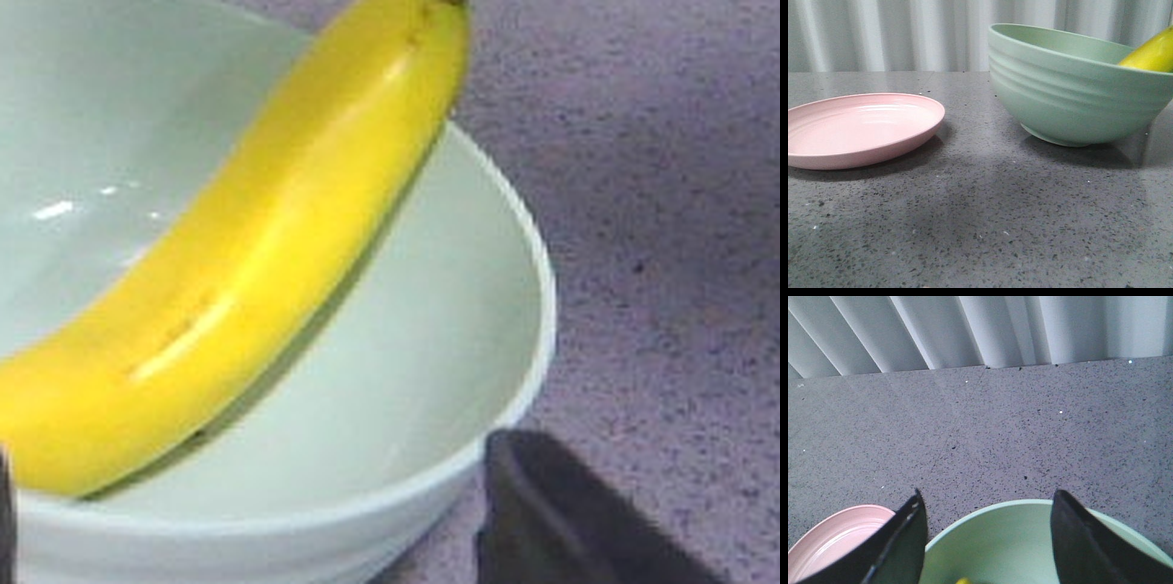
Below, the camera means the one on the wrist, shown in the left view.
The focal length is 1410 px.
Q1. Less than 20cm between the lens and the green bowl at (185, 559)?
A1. no

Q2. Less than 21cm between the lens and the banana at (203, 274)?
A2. no

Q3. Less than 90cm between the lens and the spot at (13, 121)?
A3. yes

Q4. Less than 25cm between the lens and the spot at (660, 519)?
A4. no

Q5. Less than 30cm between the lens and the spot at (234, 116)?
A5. no

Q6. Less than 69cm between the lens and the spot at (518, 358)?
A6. yes

